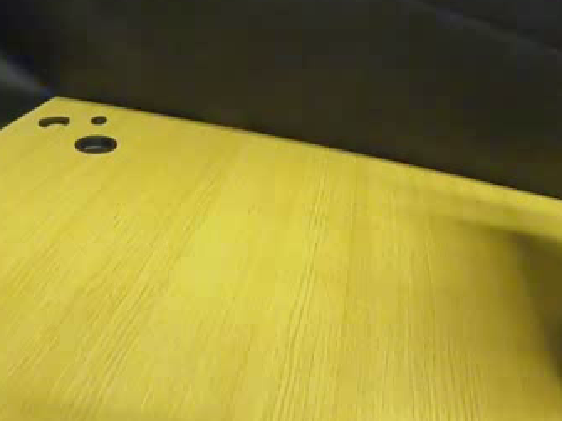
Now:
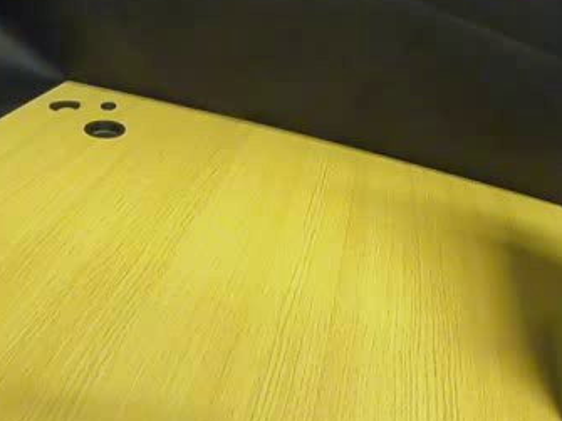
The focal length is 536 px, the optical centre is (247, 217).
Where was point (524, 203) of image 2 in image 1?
[532, 202]
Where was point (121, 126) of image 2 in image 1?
[113, 141]
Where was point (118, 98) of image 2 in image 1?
[108, 112]
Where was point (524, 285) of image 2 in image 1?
[537, 286]
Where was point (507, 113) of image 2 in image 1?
[509, 109]
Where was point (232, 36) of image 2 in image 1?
[223, 42]
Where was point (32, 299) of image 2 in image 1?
[29, 324]
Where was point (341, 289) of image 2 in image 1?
[352, 300]
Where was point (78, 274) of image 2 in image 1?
[76, 296]
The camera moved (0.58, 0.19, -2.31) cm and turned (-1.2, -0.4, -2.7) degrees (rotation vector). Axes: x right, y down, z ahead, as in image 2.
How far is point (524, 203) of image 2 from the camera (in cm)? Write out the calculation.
In image 1: (532, 202)
Lens distortion: too large to triangulate
Estimated depth ≈ 73.5 cm
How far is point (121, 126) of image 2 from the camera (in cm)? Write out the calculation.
In image 1: (113, 141)
Lens distortion: too large to triangulate
Estimated depth ≈ 70.5 cm
